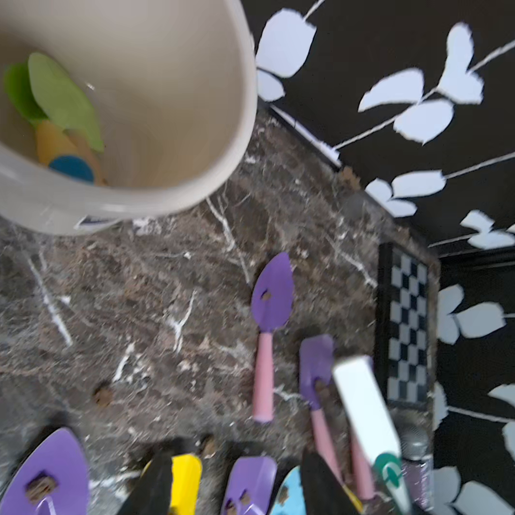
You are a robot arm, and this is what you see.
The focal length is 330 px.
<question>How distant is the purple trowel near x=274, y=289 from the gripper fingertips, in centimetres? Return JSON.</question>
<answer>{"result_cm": 37.3}</answer>
